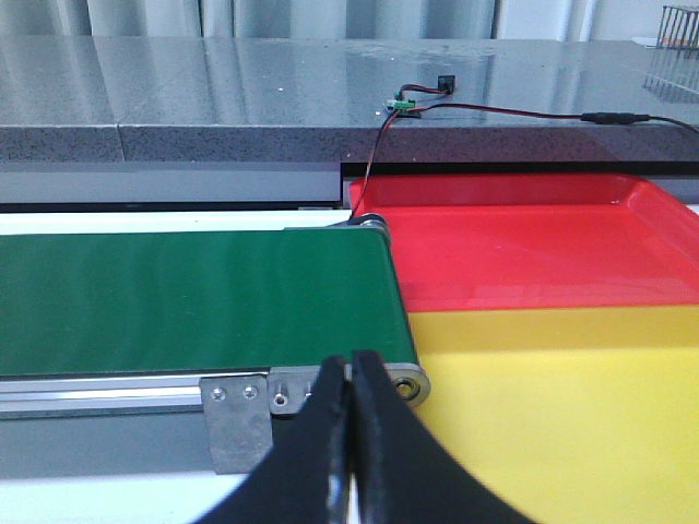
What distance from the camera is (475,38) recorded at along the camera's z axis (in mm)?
1078

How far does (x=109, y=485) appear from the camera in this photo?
0.944ft

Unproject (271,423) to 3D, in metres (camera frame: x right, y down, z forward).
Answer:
(-0.042, 0.088, 0.275)

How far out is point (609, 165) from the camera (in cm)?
57.5

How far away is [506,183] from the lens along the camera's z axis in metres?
0.572

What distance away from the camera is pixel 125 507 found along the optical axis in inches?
10.91

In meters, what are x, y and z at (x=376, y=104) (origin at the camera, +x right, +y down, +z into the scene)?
(0.026, -0.166, 0.607)

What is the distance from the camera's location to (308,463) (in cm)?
7.4

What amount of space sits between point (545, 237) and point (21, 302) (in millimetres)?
439

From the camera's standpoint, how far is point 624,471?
0.293 metres

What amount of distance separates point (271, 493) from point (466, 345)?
0.320 m

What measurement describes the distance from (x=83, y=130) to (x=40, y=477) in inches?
13.67

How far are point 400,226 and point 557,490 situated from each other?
308 millimetres

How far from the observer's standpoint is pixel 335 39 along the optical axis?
3.295 ft

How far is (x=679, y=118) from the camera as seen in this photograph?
1.876 feet

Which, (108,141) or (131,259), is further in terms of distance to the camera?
(108,141)

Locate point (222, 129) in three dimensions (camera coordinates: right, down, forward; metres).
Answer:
(-0.129, -0.120, 0.529)

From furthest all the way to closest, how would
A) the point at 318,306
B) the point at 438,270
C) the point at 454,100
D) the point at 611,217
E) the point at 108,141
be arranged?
1. the point at 454,100
2. the point at 611,217
3. the point at 108,141
4. the point at 438,270
5. the point at 318,306

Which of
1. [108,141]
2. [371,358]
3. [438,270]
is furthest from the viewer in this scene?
[108,141]

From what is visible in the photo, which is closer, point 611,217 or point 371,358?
point 371,358

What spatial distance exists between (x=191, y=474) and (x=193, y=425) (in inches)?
1.04

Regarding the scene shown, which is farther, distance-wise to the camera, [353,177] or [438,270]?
[353,177]

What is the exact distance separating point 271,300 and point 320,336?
0.148 ft
